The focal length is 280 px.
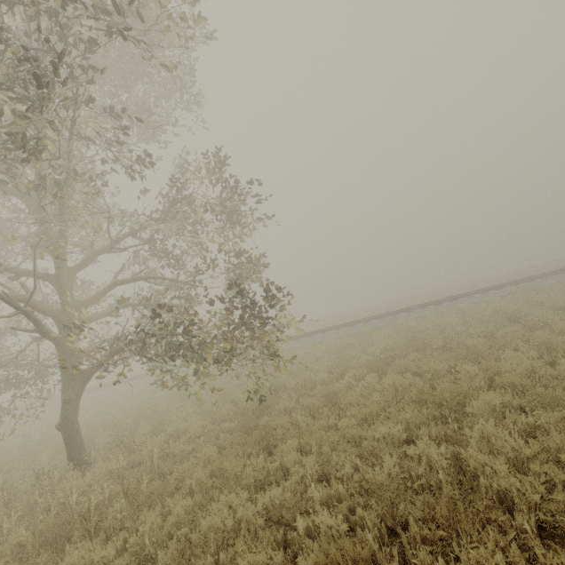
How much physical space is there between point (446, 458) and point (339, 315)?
1314 inches

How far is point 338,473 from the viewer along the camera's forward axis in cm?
483

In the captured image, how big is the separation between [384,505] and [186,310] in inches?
215

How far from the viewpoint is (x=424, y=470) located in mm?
4218

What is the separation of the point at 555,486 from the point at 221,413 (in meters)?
7.97

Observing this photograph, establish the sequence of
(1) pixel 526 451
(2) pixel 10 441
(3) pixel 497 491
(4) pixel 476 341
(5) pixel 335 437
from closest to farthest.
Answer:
1. (3) pixel 497 491
2. (1) pixel 526 451
3. (5) pixel 335 437
4. (4) pixel 476 341
5. (2) pixel 10 441

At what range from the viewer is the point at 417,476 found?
435 centimetres

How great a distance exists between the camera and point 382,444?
485 cm

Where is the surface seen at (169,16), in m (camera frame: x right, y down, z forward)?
(-2.14, -5.01, 5.37)

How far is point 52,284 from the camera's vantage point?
8.42m

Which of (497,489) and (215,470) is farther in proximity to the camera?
(215,470)

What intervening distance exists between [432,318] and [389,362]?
8.36 meters

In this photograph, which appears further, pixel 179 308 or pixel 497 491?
pixel 179 308

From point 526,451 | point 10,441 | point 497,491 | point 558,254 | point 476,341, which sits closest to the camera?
point 497,491

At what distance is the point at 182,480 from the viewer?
5955 mm

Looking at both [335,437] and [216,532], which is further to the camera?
[335,437]

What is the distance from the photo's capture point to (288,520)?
13.8 ft

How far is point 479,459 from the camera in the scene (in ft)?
12.7

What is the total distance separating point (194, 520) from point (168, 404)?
909 centimetres

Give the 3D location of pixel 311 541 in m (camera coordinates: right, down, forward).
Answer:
(0.36, 3.26, 3.57)

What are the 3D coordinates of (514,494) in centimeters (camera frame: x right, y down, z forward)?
(264, 241, 323)

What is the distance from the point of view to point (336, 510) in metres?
3.97

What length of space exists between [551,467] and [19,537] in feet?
26.7
